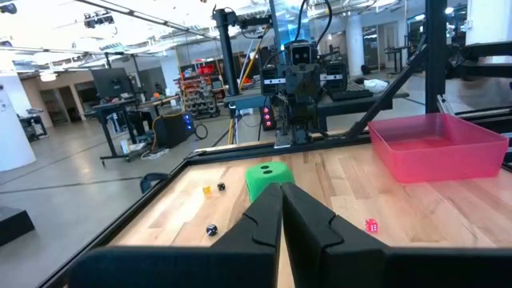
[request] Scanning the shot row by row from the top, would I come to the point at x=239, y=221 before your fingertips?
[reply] no
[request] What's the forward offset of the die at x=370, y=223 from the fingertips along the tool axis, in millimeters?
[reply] 220
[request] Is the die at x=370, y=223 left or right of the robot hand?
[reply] right
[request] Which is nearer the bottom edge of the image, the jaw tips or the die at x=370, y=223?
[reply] the die at x=370, y=223
